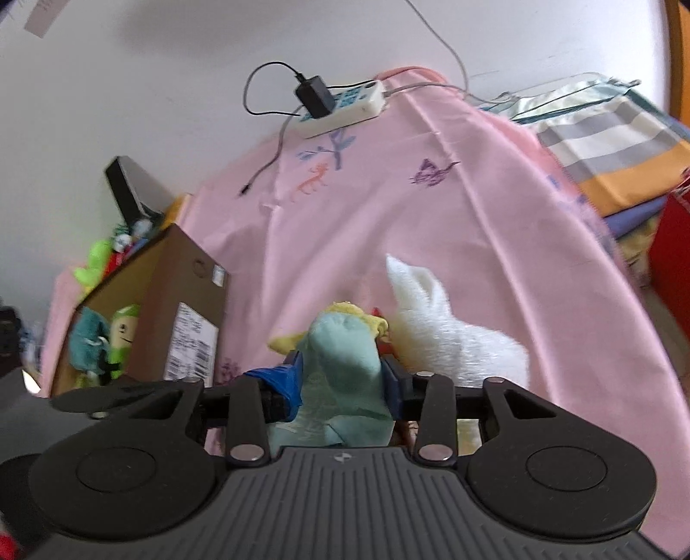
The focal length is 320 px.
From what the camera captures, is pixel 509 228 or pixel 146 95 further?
pixel 146 95

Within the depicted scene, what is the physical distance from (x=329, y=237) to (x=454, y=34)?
52.5 cm

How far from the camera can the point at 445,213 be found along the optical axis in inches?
11.59

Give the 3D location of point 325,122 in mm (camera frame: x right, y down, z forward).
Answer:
(-32, -269, 503)

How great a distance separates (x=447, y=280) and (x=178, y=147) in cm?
63.3

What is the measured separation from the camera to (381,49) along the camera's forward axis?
50.5 cm

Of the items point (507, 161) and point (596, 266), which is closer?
point (596, 266)

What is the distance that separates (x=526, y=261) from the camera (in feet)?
0.747

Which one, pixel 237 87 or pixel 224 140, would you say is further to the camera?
pixel 224 140

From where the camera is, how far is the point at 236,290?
38.9 cm

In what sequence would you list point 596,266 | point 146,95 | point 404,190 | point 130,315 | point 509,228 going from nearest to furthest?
1. point 596,266
2. point 509,228
3. point 404,190
4. point 130,315
5. point 146,95

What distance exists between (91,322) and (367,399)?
0.442 metres

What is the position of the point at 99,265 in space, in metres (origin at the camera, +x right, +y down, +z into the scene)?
(-0.631, -0.040, 0.652)

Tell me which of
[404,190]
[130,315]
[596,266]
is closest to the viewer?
[596,266]

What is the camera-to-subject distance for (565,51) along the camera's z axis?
19.02 inches

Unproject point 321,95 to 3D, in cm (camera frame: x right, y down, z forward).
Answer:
(-3.7, -30.1, 46.1)

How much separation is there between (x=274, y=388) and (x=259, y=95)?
62.2 centimetres

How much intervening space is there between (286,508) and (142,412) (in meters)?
0.048

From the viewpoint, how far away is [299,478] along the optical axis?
0.048m

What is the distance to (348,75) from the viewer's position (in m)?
0.543

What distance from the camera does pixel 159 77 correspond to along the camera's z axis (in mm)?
466

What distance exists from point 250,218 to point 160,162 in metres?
0.356

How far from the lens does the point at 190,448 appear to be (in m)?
0.053
